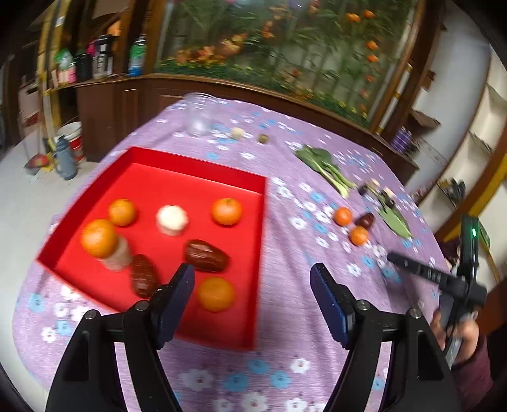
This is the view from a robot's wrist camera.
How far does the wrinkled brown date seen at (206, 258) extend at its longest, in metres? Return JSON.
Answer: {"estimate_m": 0.044}
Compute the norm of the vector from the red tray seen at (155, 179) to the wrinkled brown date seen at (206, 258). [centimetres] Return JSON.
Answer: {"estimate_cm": 16.6}
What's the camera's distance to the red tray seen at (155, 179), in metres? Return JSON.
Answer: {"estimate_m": 0.268}
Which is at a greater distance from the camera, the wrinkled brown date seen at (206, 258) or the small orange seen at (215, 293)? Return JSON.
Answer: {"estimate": "wrinkled brown date"}
